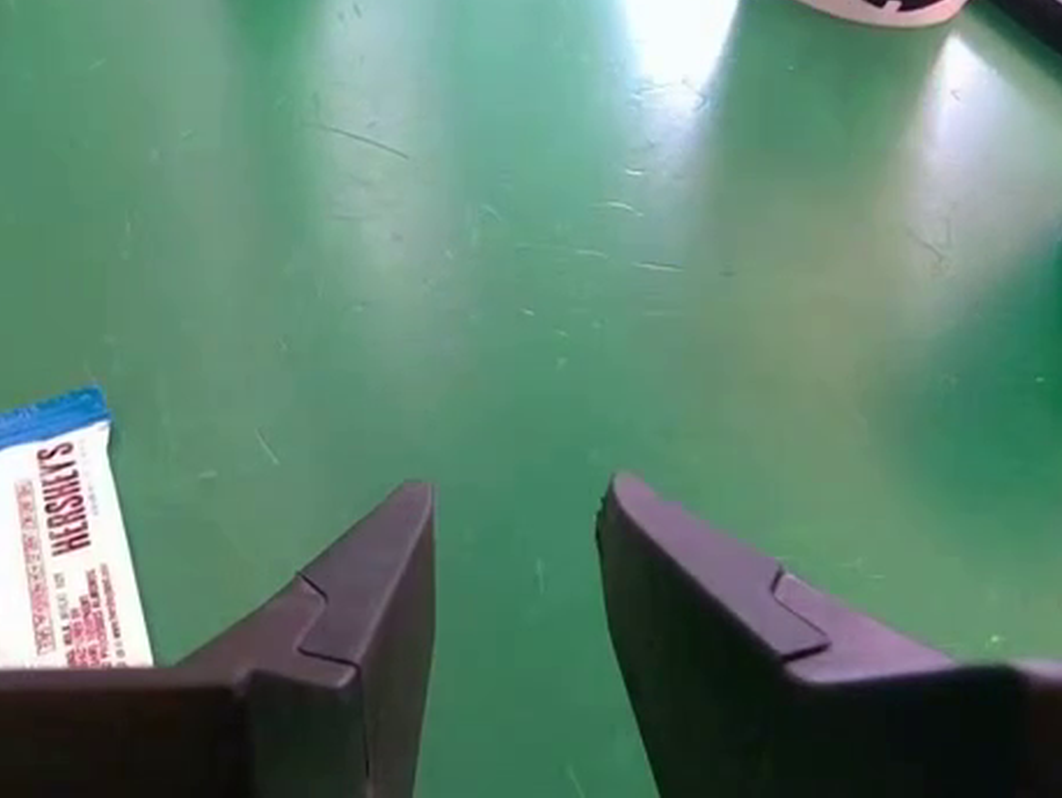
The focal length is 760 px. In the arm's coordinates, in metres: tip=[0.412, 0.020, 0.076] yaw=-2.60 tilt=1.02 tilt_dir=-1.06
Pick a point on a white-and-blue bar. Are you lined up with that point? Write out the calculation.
White-and-blue bar: at (61, 541)
Where the gripper would land if lowered straight down: (480, 679)
Gap right in the picture ~ -0.100 m
Gap up in the picture ~ 0.026 m
Picture right, in the arm's axes = (cos(yaw), sin(yaw)) = (cos(-2.60), sin(-2.60)) = (-0.857, -0.516)
Picture up, in the arm's axes = (-sin(yaw), cos(yaw)) = (0.516, -0.857)
Move = gap right * picture right + gap up * picture up = -0.100 * (-0.857, -0.516) + 0.026 * (0.516, -0.857) = (0.099, 0.029) m
Target = tip + move = (0.412, 0.020) + (0.099, 0.029) = (0.511, 0.049) m
Distance to move = sqrt(0.099**2 + 0.029**2) = 0.103 m
Lined up (within 0.02 m)? 0.103 >= 0.02, so no
